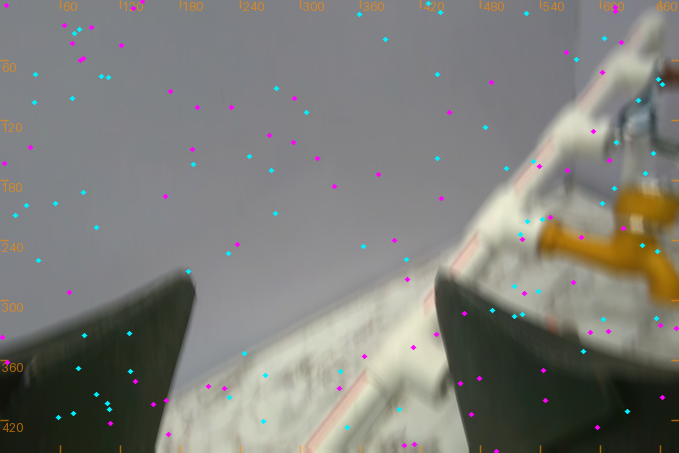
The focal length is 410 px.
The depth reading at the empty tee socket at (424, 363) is 267 millimetres.
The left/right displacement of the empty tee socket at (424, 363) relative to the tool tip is 68 millimetres right.
